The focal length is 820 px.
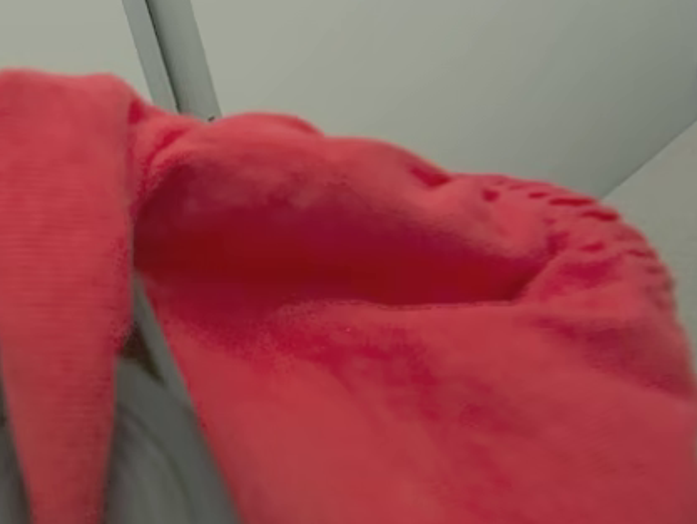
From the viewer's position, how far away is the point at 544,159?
4.219ft

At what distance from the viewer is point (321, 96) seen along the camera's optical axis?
3.032 feet

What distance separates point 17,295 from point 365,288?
0.048 m

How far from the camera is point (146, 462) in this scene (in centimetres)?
6.6

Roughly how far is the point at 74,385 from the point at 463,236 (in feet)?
0.190

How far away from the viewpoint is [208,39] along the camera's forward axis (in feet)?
2.603

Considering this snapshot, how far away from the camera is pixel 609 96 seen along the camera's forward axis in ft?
4.624

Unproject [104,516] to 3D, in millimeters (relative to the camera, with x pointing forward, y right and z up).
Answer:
(67, -20, -21)

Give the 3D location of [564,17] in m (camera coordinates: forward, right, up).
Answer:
(1.282, 0.296, 0.351)

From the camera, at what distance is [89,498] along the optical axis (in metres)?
0.068

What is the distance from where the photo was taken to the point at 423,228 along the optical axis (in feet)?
0.355

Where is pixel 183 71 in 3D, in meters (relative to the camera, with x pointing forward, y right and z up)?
(0.773, -0.153, 0.184)

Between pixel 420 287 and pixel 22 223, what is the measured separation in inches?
2.09

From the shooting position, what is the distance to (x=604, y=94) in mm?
1395

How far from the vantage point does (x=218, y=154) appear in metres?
0.099
